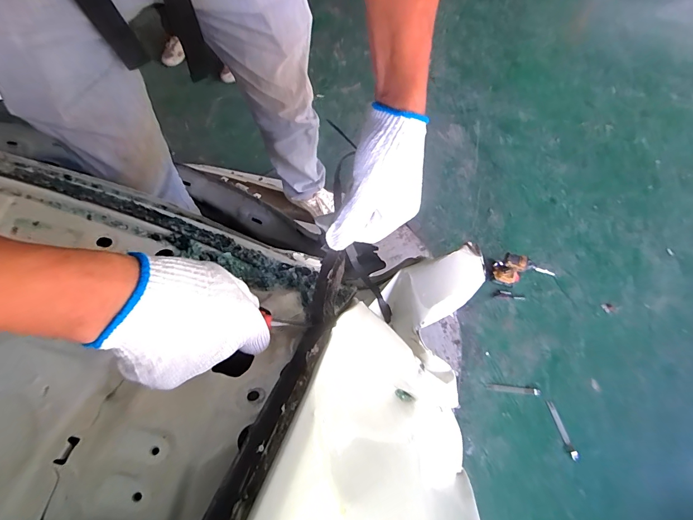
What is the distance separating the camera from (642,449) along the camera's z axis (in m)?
1.43

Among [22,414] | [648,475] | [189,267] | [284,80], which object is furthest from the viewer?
[648,475]

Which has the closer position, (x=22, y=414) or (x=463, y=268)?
(x=22, y=414)

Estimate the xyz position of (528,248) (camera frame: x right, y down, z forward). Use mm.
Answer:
(924, -57, 1813)

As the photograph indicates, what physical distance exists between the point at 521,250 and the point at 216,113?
6.010 ft

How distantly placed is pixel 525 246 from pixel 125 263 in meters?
1.89

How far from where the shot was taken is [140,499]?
0.29 m

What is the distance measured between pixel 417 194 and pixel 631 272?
1.93m

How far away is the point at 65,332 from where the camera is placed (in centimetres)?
23.5

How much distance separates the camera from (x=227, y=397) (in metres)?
0.32

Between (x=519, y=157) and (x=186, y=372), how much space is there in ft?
6.92

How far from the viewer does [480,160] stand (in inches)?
78.88

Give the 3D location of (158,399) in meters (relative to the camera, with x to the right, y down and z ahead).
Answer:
(-0.157, 0.117, 0.318)

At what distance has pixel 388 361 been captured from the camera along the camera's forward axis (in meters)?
0.41

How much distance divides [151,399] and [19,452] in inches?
3.80

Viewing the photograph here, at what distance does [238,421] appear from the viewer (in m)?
0.31

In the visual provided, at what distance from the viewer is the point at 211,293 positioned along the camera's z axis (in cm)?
28.3

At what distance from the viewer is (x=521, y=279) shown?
1.74m

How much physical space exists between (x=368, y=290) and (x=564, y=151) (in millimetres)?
2004

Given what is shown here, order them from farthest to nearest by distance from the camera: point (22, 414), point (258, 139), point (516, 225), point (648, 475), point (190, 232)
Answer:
point (258, 139) > point (516, 225) > point (648, 475) > point (190, 232) > point (22, 414)

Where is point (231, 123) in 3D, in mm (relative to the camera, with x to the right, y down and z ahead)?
(-654, -784, 2153)

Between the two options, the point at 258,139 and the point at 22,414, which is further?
the point at 258,139

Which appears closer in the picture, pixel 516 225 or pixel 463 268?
pixel 463 268
